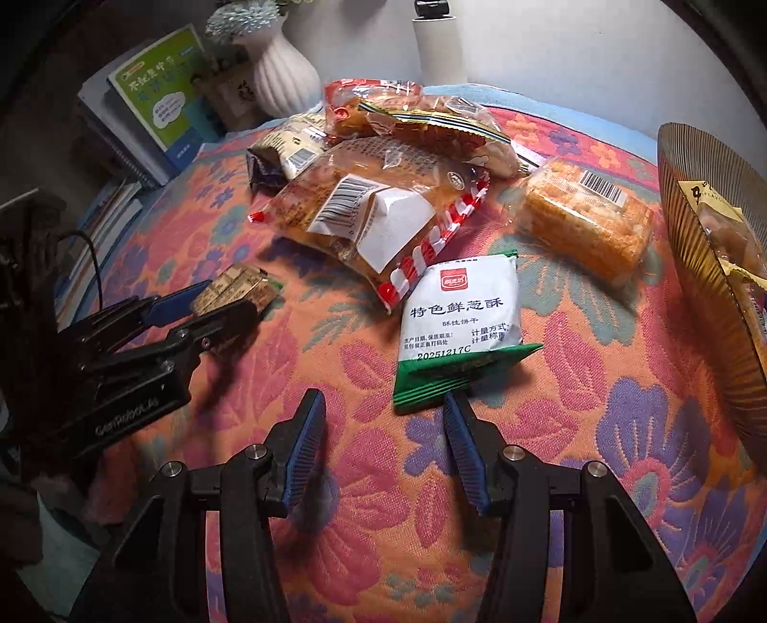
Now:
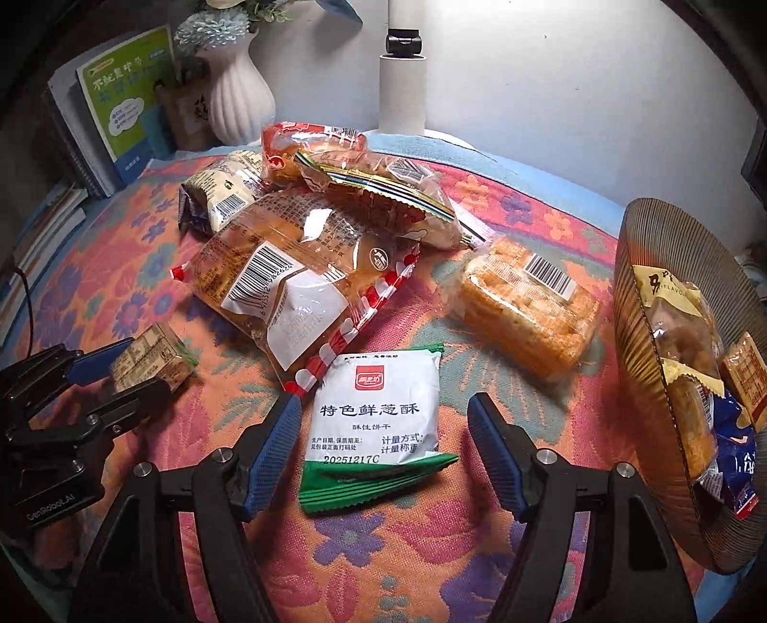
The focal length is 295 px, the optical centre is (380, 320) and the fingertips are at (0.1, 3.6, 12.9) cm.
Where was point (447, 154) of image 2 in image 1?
[494, 98]
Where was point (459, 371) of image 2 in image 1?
[534, 277]
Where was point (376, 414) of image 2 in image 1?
[464, 310]
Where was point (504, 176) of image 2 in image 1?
[548, 114]
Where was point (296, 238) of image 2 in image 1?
[378, 166]
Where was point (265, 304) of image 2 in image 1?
[354, 221]
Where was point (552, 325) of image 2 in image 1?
[611, 226]
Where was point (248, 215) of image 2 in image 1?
[327, 156]
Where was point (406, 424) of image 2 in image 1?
[492, 316]
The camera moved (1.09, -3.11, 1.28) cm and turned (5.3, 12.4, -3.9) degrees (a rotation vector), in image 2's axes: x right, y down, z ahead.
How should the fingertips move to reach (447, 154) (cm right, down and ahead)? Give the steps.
In image 1: (494, 98)
Lens distortion: too large to triangulate
Depth ~ 20.4 cm
Right of the camera ~ 5.3 cm
Down from the camera ~ -13.2 cm
From the fingertips = (right, down, depth) - fingertips = (5.3, -13.2, 20.4) - (0.1, 3.6, 12.9) = (5.2, -16.8, 7.5) cm
If I closed now, would that point be between the fingertips? no
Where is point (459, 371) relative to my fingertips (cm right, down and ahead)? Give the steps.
In image 1: (534, 277)
Lens distortion: too large to triangulate
Depth ~ 14.9 cm
Right of the camera ~ 4.1 cm
Down from the camera ~ 2.7 cm
From the fingertips = (right, down, depth) - fingertips = (4.1, 2.7, 14.9) - (0.1, 3.6, 12.9) = (4.0, -0.9, 2.0) cm
If I closed now, would that point be between the fingertips? no
